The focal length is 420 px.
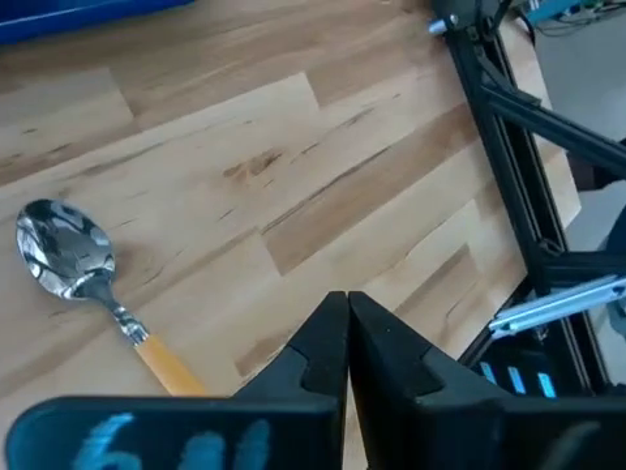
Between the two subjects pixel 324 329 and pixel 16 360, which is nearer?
pixel 324 329

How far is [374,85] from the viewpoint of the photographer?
395mm

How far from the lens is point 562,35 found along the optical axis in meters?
2.471

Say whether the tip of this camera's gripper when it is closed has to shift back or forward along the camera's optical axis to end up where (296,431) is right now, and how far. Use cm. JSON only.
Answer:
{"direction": "back", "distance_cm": 7.4}

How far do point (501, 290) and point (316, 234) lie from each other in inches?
10.82

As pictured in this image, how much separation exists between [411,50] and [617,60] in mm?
3271

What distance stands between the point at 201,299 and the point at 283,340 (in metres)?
0.073

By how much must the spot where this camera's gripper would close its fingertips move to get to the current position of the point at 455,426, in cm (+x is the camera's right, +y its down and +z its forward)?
(0.6, 0.1, -6.3)

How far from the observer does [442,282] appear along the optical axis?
43.4cm

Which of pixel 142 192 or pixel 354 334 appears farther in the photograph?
pixel 142 192

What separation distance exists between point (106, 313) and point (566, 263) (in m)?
0.489

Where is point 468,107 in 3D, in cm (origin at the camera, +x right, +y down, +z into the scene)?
(17.7, -14.4, 48.0)

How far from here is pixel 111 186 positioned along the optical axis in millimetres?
257

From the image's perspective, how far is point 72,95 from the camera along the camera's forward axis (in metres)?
0.248

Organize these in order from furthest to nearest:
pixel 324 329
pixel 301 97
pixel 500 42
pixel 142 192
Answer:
pixel 500 42 > pixel 301 97 > pixel 142 192 > pixel 324 329

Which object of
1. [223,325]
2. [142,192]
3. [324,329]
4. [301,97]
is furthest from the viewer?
[301,97]

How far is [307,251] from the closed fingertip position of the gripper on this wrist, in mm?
229

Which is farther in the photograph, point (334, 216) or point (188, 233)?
point (334, 216)

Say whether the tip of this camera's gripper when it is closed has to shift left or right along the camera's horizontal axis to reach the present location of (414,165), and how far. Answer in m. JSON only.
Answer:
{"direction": "right", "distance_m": 0.090}

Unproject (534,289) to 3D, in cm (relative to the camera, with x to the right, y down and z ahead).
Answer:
(28.0, 6.9, 53.2)

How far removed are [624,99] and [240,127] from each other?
3454 millimetres

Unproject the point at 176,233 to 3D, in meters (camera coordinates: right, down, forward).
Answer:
(-0.090, -0.001, 0.279)

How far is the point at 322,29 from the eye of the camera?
0.362 m

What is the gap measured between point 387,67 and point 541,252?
29.4cm

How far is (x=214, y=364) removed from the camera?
28.7 centimetres

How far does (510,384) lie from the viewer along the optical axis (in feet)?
2.067

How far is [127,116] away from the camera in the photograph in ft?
0.870
